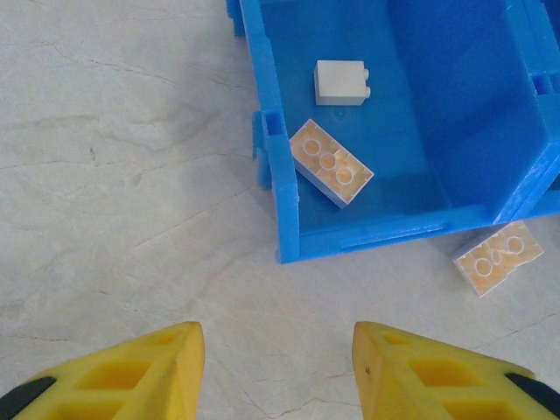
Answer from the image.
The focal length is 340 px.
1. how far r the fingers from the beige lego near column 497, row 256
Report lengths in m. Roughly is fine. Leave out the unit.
0.23
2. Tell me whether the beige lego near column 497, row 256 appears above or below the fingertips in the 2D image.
above
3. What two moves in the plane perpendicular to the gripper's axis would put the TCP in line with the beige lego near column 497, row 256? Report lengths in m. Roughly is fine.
0.17 to the right; 0.07 down
